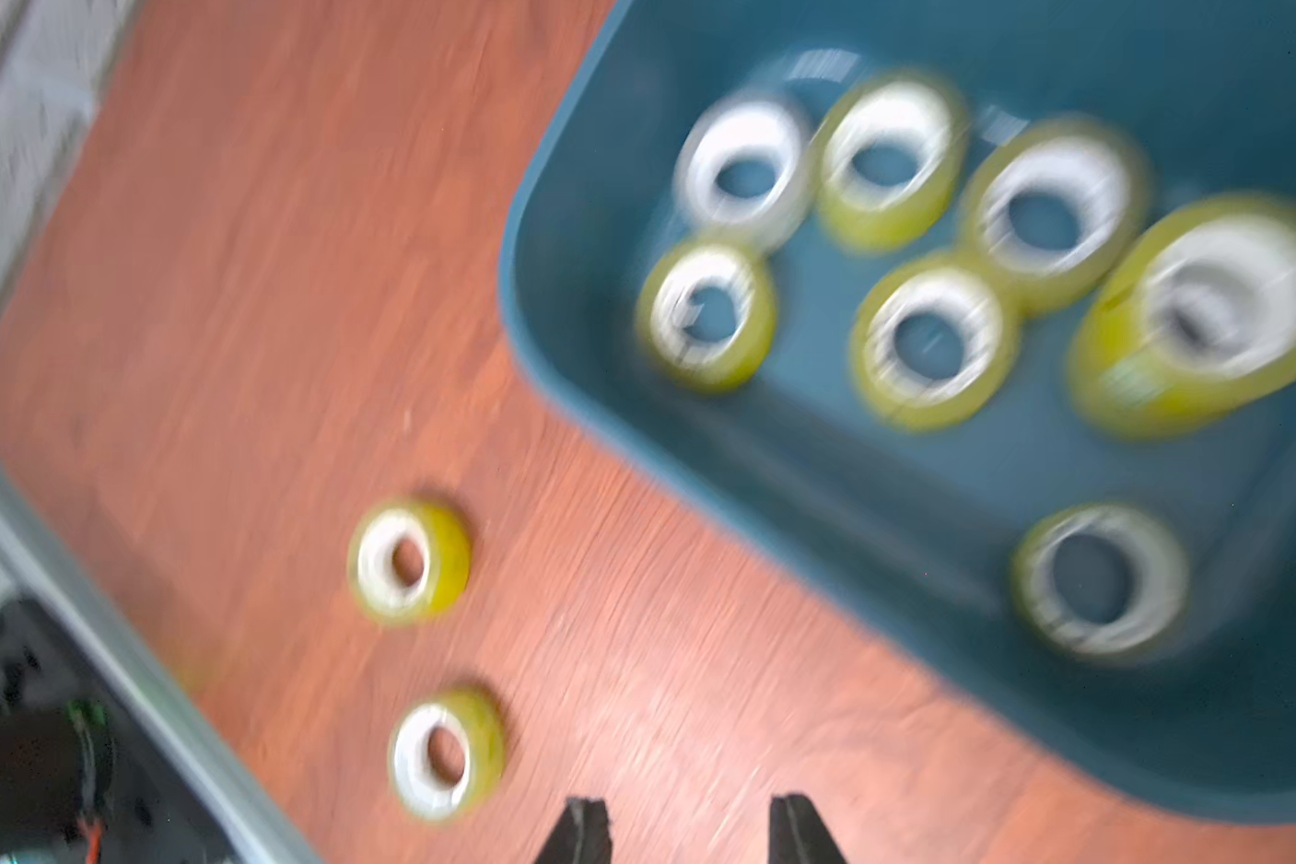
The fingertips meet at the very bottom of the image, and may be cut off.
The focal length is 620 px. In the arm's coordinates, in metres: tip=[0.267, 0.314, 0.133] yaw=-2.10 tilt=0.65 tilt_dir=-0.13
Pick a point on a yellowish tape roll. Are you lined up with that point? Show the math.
Yellowish tape roll: at (1216, 319)
Where the gripper would land if lowered vertically: (806, 695)
Offset right in the image ≈ 0.116 m
Offset up in the image ≈ 0.103 m
Image right, in the arm's axes = (cos(yaw), sin(yaw)) = (cos(-2.10), sin(-2.10)) = (-0.505, -0.863)
Image up, in the arm's axes = (-sin(yaw), cos(yaw)) = (0.863, -0.505)
Move = offset right × image right + offset up × image up = 0.116 × (-0.505, -0.863) + 0.103 × (0.863, -0.505) = (0.030, -0.152) m
Goal = tip + move = (0.267, 0.314) + (0.030, -0.152) = (0.297, 0.162) m
Length of the move = √(0.030² + (-0.152)²) = 0.155 m
Lined up (within 0.02 m)? 0.155 ≥ 0.02, so no
